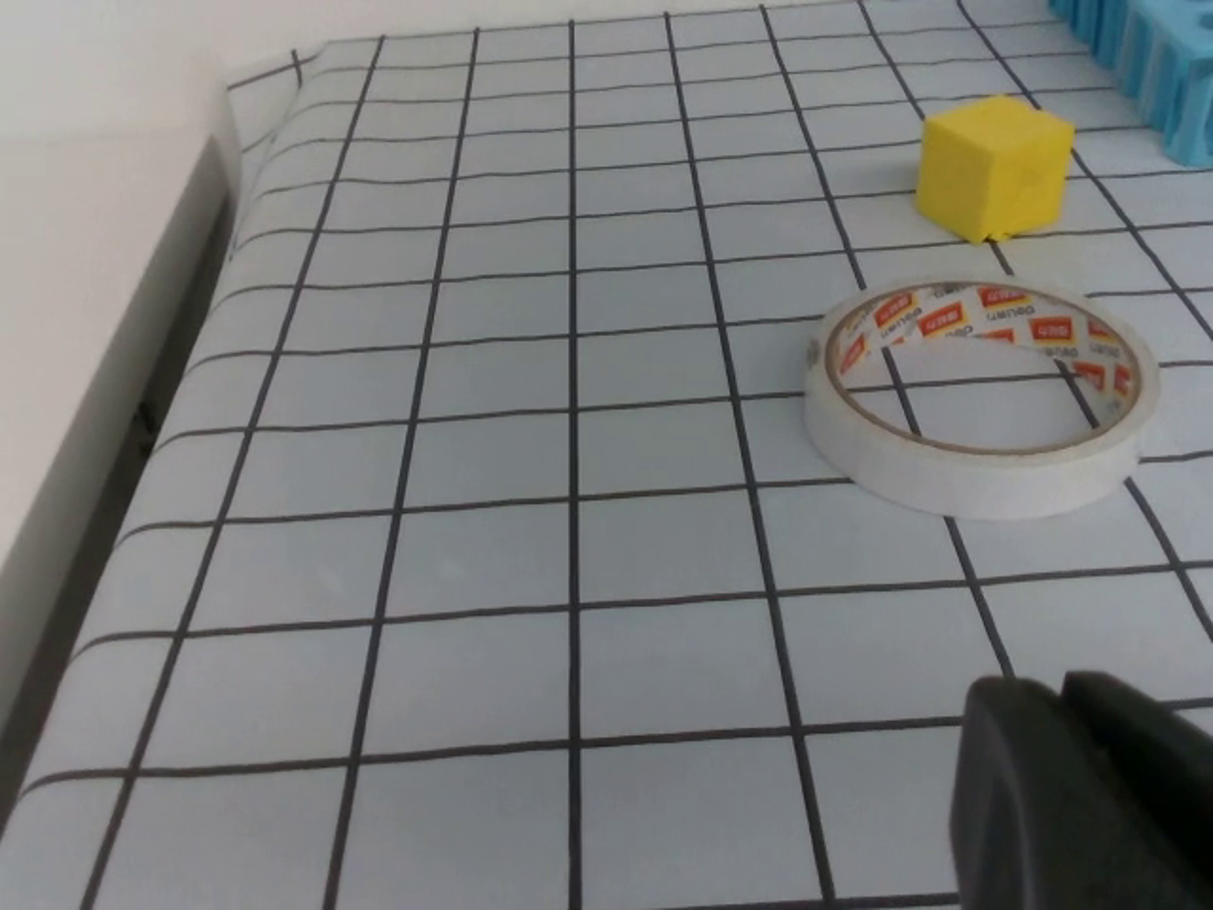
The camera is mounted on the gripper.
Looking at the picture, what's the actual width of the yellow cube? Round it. ~5cm.
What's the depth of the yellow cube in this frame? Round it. ~39cm.
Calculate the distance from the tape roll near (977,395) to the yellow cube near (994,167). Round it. ~9cm.
